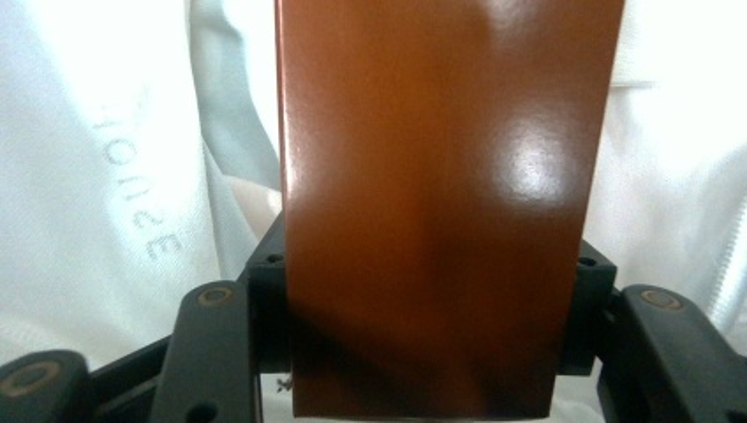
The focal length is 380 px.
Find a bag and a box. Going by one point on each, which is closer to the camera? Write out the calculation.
Bag: at (108, 177), depth ≈ 12.1 cm
Box: at (441, 201), depth ≈ 6.8 cm
Comparison: 6.8 < 12.1
Closer to the camera: box
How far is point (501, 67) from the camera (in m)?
0.06
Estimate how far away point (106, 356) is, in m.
0.12
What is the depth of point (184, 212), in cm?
13.0
